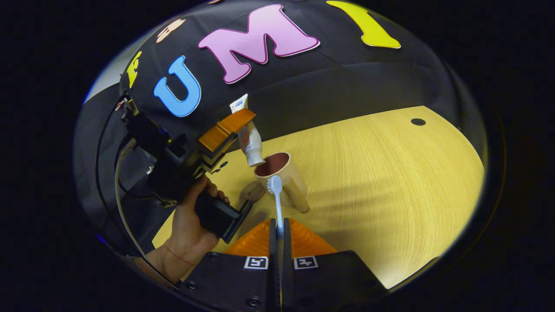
Input: Which one is deeper in the image, the round coaster seen at (253, 191) or the desktop seen at (390, 173)?
Output: the round coaster
Input: Which one is deeper in the image, the point at (191, 202) or the point at (337, 61)?
Output: the point at (337, 61)
Input: Which one is deeper in the image, the point at (262, 124) or the point at (366, 213)?
Output: the point at (262, 124)
Input: Which one is deeper in the image, the point at (211, 242) or the point at (295, 98)?
Output: the point at (295, 98)
